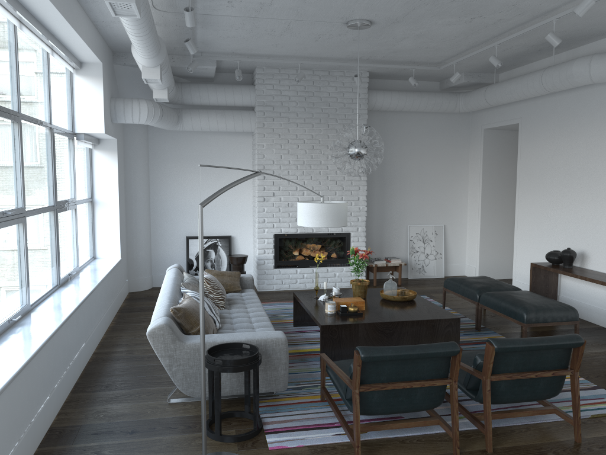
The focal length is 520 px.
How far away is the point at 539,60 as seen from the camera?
6.98 metres

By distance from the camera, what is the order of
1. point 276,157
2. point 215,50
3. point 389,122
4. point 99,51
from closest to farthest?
1. point 99,51
2. point 215,50
3. point 276,157
4. point 389,122

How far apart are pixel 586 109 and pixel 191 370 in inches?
211

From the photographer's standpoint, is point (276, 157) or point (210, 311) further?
point (276, 157)

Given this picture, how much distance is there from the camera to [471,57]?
680cm

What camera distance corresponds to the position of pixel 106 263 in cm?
652

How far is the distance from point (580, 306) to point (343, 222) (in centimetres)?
368

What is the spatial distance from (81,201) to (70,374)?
2633 mm

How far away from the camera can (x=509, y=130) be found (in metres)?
8.41

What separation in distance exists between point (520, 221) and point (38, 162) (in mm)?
22149

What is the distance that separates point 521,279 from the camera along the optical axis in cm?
745

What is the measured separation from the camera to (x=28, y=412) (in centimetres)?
315

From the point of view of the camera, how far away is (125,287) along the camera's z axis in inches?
285

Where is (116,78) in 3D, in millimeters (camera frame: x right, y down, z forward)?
(-2434, -1940, 6841)

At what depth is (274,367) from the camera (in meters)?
3.76

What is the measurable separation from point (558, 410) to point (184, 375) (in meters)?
2.55

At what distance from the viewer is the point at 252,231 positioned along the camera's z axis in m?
8.20

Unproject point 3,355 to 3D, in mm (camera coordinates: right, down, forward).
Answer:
(-1821, 779, 3189)

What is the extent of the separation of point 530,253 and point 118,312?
18.1 ft

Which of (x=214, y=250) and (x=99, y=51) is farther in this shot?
(x=214, y=250)

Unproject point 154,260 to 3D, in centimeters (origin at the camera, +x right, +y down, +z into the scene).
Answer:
(-225, 51, 794)

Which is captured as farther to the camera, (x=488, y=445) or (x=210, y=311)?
(x=210, y=311)

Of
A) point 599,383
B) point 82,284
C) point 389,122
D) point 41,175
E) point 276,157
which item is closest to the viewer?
point 599,383
